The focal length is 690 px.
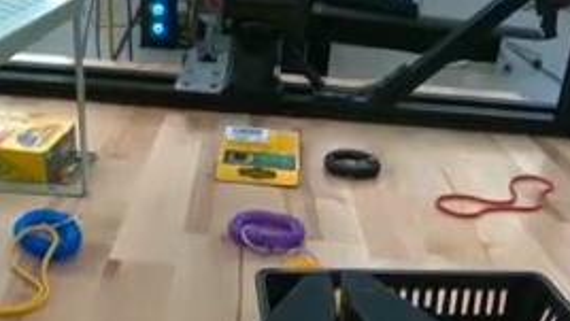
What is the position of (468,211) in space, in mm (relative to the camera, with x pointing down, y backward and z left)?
(43, -576, -153)

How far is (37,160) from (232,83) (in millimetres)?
274

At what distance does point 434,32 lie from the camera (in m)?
1.113

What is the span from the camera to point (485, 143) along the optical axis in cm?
74.8

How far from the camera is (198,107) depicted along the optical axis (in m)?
0.769

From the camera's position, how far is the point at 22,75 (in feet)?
2.521

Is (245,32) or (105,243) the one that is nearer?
(105,243)

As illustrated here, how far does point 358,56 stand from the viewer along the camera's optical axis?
1.148 metres

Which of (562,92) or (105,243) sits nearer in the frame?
(105,243)

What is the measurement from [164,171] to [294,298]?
20.35 inches

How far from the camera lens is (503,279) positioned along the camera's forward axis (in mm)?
369

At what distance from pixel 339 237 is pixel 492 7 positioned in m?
0.374

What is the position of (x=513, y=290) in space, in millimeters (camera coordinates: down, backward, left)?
(70, -370, -123)

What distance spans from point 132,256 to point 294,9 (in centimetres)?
35.0

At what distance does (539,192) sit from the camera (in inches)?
24.84

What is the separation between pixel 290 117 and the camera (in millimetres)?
766

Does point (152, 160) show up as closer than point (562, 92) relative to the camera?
Yes
